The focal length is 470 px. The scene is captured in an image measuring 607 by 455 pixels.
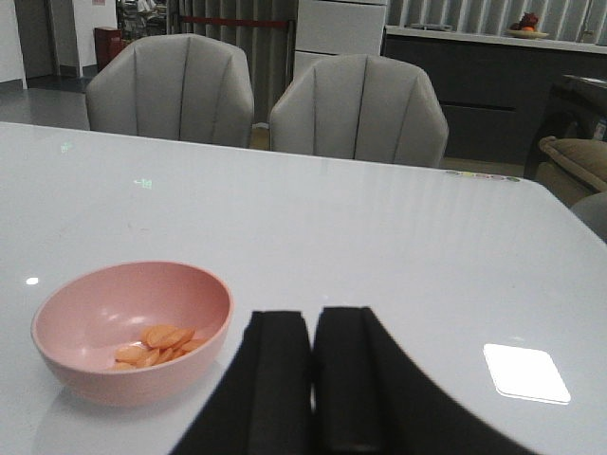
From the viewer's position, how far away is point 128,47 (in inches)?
53.62

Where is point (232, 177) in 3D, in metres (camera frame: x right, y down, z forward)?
(-0.113, -0.064, 0.772)

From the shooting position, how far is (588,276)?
1.847 ft

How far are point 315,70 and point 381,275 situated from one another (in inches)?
35.91

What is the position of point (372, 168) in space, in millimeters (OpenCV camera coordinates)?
(134, -91, 877)

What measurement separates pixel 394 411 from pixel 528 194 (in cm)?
82.0

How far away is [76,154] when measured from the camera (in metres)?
0.815

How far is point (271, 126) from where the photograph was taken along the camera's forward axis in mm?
1251

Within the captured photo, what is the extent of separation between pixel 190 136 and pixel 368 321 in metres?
1.374

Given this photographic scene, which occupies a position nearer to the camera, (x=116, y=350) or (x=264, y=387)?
(x=264, y=387)

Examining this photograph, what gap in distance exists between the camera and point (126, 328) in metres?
0.378

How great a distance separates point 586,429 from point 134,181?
63.8 cm

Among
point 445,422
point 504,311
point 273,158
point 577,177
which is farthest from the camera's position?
point 577,177

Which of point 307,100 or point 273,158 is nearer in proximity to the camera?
point 273,158

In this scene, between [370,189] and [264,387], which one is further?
[370,189]

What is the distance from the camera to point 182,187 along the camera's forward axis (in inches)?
28.15

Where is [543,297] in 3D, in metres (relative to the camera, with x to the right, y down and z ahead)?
(0.264, 0.088, 0.511)

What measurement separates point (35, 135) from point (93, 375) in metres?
0.768

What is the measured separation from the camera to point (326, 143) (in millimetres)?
1331

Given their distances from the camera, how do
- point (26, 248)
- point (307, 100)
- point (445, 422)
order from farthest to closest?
point (307, 100), point (26, 248), point (445, 422)

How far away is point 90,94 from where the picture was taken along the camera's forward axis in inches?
51.03

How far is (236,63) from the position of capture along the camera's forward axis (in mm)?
1341

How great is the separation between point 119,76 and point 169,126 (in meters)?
0.188
